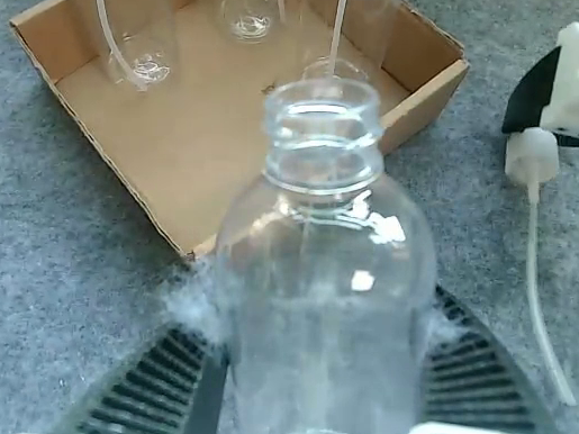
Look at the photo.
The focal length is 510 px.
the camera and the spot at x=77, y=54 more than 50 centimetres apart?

Nope.

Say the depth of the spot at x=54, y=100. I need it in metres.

Roughly 0.263 metres from the viewpoint.

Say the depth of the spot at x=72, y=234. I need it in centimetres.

It's roughly 23.1 centimetres from the lens.

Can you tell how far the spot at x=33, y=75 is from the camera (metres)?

The depth is 0.270 metres.

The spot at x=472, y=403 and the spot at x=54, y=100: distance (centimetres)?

The distance is about 25.1 centimetres.

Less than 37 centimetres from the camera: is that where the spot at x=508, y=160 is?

Yep.

